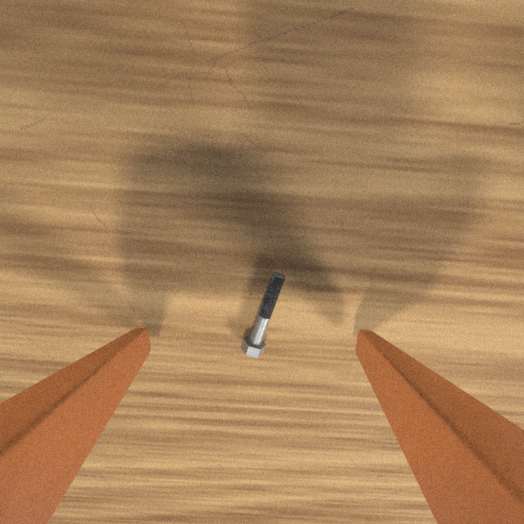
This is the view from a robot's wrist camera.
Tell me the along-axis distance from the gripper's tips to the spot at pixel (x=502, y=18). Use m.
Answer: 0.006 m in the pointing direction.
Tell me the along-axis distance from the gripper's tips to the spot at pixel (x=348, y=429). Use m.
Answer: 0.009 m in the pointing direction.
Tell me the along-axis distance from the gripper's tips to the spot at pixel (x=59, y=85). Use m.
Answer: 0.005 m in the pointing direction.
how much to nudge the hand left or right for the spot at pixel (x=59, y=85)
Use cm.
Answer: Approximately 6.9 cm to the left.
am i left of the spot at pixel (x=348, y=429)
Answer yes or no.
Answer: yes
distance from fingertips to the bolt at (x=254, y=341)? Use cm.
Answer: Around 0.1 cm to the bolt at (x=254, y=341).
